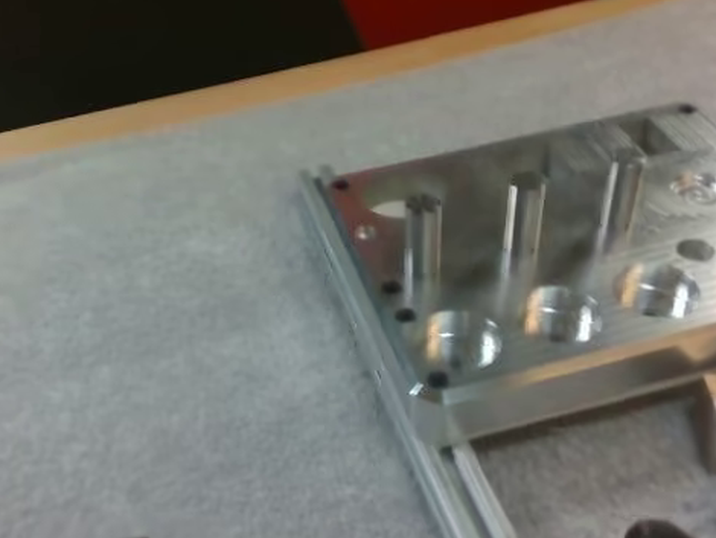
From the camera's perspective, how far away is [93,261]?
59.0 centimetres

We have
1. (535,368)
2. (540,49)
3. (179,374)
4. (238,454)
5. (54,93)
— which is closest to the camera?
(535,368)

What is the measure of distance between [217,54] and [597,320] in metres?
0.711

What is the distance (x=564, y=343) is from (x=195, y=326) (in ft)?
0.711

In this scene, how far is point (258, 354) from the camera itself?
51.8cm

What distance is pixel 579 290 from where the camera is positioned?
46.1cm

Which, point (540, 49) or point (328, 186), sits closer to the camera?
point (328, 186)

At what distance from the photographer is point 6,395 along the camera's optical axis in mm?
503

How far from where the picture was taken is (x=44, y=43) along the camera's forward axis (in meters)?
0.961

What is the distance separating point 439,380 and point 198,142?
1.127ft

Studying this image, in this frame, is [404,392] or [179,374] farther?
[179,374]

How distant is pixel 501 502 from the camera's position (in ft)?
1.428

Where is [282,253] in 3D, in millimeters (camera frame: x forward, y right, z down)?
(585, -48, -10)

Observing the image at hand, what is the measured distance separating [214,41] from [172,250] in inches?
19.84

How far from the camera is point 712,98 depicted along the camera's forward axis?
0.697 meters

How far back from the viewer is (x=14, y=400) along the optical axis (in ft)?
1.644

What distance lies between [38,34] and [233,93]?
0.317 m

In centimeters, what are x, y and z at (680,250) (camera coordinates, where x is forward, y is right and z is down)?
(48.0, 16.5, -0.9)

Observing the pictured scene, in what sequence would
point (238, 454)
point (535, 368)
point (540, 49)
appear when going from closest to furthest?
point (535, 368), point (238, 454), point (540, 49)

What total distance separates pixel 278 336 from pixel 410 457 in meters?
0.119

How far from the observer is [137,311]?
55.1 centimetres

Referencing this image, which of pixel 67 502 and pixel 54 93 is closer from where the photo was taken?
pixel 67 502

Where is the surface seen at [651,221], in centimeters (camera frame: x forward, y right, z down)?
(49.8, 15.6, -2.5)
